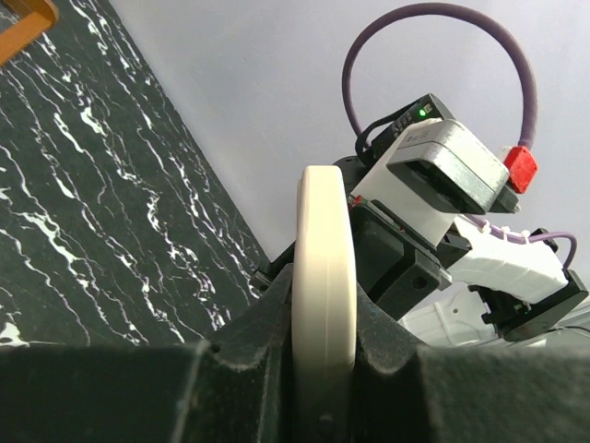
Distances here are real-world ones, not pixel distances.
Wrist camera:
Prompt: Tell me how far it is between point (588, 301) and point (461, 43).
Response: 0.552 m

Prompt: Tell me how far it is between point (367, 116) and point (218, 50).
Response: 0.302 m

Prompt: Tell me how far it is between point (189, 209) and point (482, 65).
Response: 0.549 m

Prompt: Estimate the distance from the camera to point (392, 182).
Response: 0.223 m

